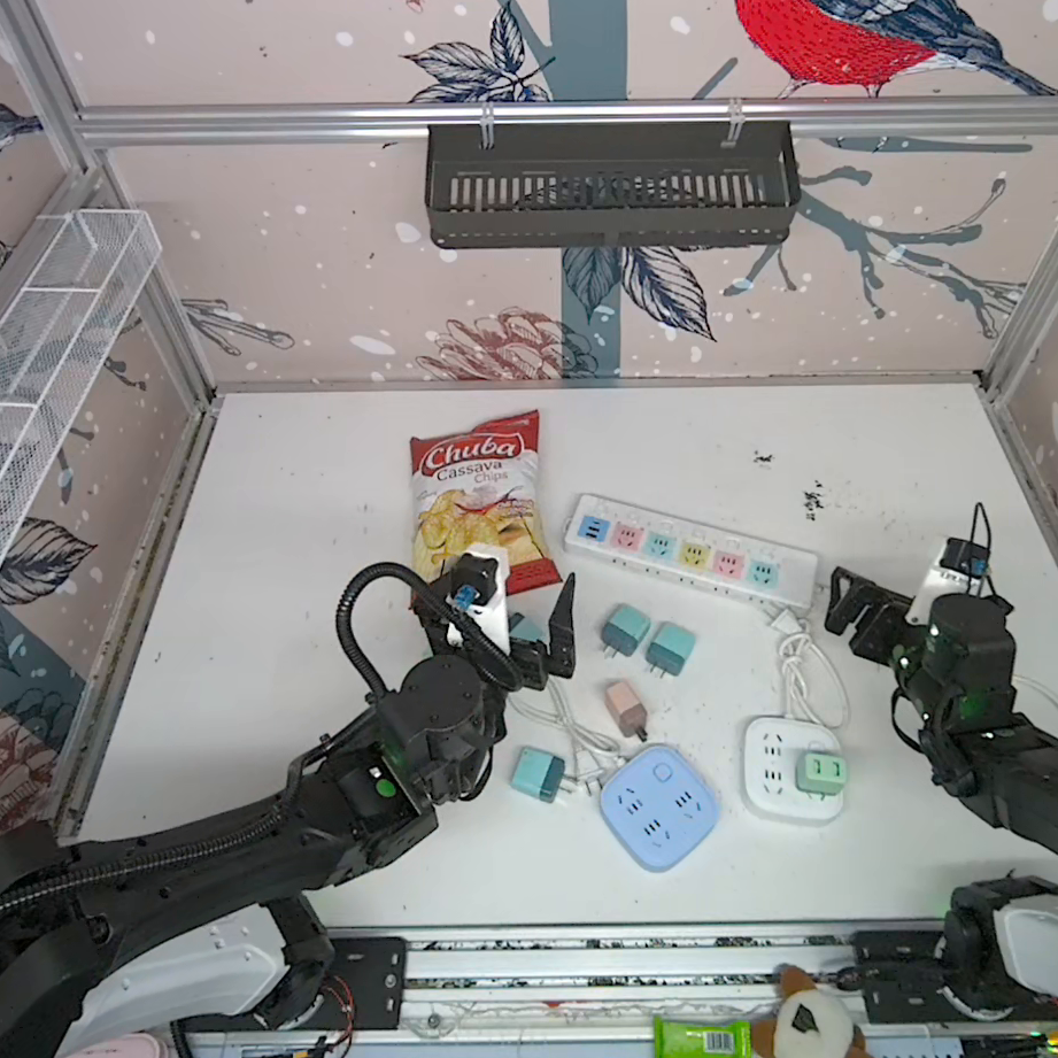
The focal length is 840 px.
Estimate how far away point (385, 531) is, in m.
1.073
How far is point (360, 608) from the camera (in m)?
0.546
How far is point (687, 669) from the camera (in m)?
0.943
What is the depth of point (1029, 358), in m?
1.201
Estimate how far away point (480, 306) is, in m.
1.183
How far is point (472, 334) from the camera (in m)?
1.221
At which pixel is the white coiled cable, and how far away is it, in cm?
(591, 751), 85.8 cm
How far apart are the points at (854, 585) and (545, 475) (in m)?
0.449
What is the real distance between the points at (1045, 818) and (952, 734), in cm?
10.9
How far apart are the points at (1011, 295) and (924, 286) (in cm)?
12.3
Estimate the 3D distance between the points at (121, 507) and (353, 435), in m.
0.337
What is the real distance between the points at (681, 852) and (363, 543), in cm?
52.5
